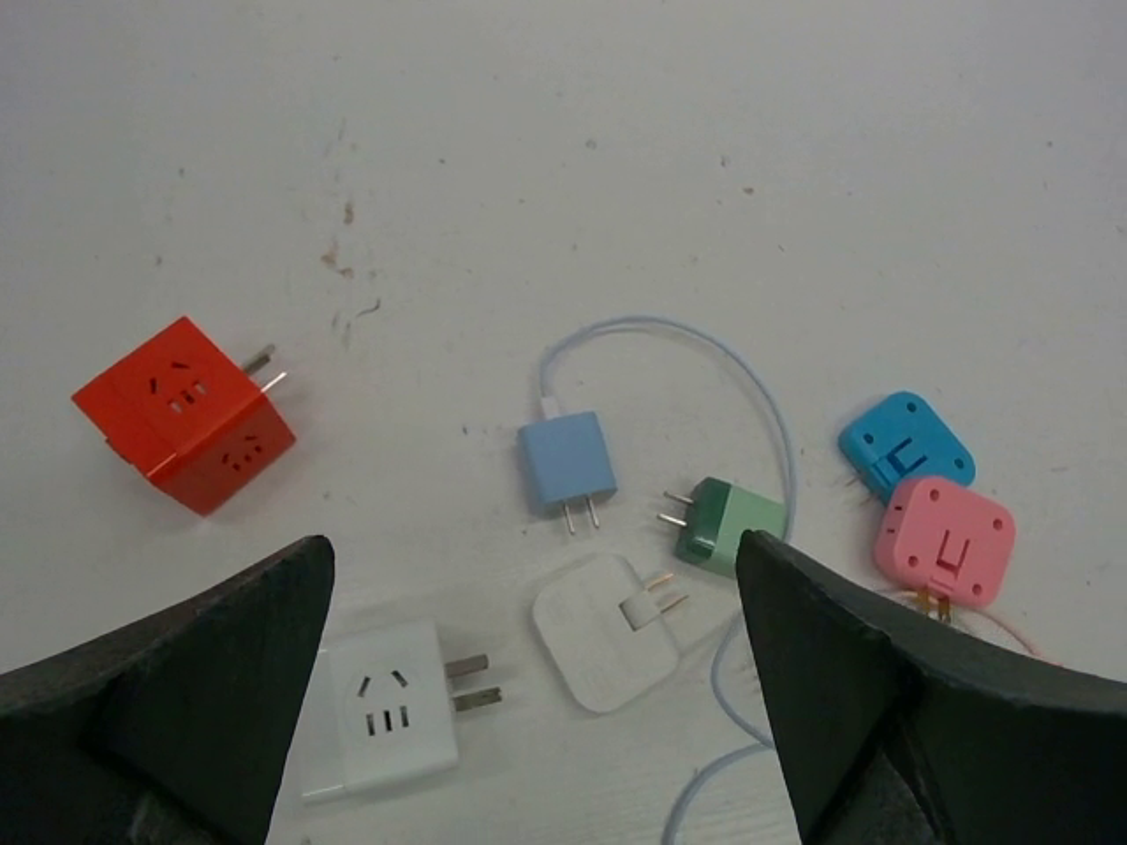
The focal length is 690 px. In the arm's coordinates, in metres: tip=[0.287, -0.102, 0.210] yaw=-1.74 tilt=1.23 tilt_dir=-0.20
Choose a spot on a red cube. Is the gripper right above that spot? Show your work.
Red cube: at (185, 439)
Going straight down, the gripper lands at: (513, 634)
Gap right in the image ≈ -0.143 m
Gap up in the image ≈ 0.071 m
Image right, in the arm's axes = (cos(yaw), sin(yaw)) = (cos(-1.74), sin(-1.74)) = (-0.168, -0.986)
Image up, in the arm's axes = (-sin(yaw), cos(yaw)) = (0.986, -0.168)
Move = gap right × image right + gap up × image up = -0.143 × (-0.168, -0.986) + 0.071 × (0.986, -0.168) = (0.094, 0.129) m
Target = tip + move = (0.287, -0.102) + (0.094, 0.129) = (0.381, 0.027) m
Length of the move = √(0.094² + 0.129²) = 0.160 m
Lined up (within 0.02 m)? 0.160 ≥ 0.02, so no
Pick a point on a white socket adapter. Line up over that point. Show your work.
White socket adapter: at (379, 706)
Going straight down, the gripper lands at: (513, 634)
Gap right in the image ≈ -0.051 m
Gap up in the image ≈ -0.034 m
Image right, in the arm's axes = (cos(yaw), sin(yaw)) = (cos(-1.74), sin(-1.74)) = (-0.168, -0.986)
Image up, in the arm's axes = (-sin(yaw), cos(yaw)) = (0.986, -0.168)
Move = gap right × image right + gap up × image up = -0.051 × (-0.168, -0.986) + (-0.034) × (0.986, -0.168) = (-0.025, 0.056) m
Target = tip + move = (0.287, -0.102) + (-0.025, 0.056) = (0.262, -0.046) m
Length of the move = √((-0.025)² + 0.056²) = 0.061 m
Lined up before moving (within 0.02 m)? 0.061 ≥ 0.02, so no
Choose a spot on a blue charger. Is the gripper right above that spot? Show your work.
Blue charger: at (564, 465)
Going straight down, the gripper lands at: (513, 634)
Gap right in the image ≈ 0.021 m
Gap up in the image ≈ 0.078 m
Image right, in the arm's axes = (cos(yaw), sin(yaw)) = (cos(-1.74), sin(-1.74)) = (-0.168, -0.986)
Image up, in the arm's axes = (-sin(yaw), cos(yaw)) = (0.986, -0.168)
Move = gap right × image right + gap up × image up = 0.021 × (-0.168, -0.986) + 0.078 × (0.986, -0.168) = (0.073, -0.034) m
Target = tip + move = (0.287, -0.102) + (0.073, -0.034) = (0.360, -0.136) m
Length of the move = √(0.073² + (-0.034)²) = 0.081 m
Lined up (within 0.02 m)? 0.081 ≥ 0.02, so no
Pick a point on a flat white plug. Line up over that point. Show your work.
Flat white plug: at (608, 631)
Going straight down, the gripper lands at: (513, 634)
Gap right in the image ≈ 0.044 m
Gap up in the image ≈ 0.000 m
Image right, in the arm's axes = (cos(yaw), sin(yaw)) = (cos(-1.74), sin(-1.74)) = (-0.168, -0.986)
Image up, in the arm's axes = (-sin(yaw), cos(yaw)) = (0.986, -0.168)
Move = gap right × image right + gap up × image up = 0.044 × (-0.168, -0.986) + 0.000 × (0.986, -0.168) = (-0.007, -0.043) m
Target = tip + move = (0.287, -0.102) + (-0.007, -0.043) = (0.280, -0.145) m
Length of the move = √((-0.007)² + (-0.043)²) = 0.044 m
Lined up before moving (within 0.02 m)? 0.044 ≥ 0.02, so no
